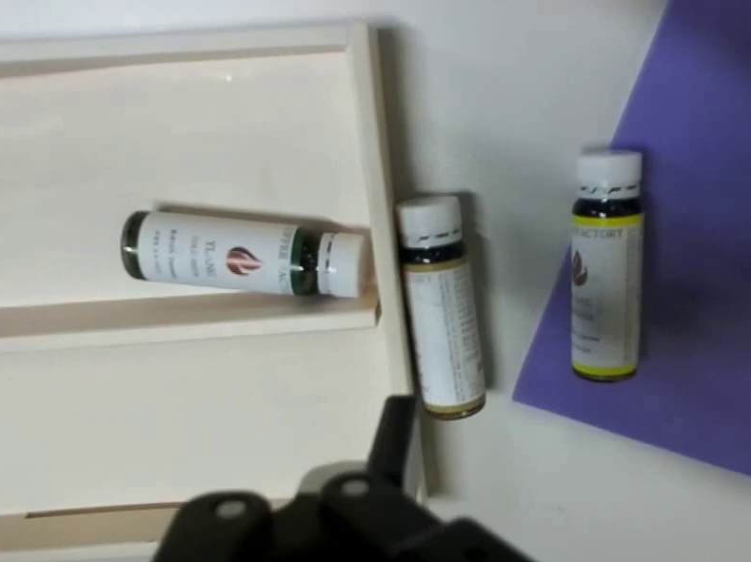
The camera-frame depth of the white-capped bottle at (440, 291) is 9.3 in.
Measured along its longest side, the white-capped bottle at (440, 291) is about 3.1 in.
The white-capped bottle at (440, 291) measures 0.9 in across.
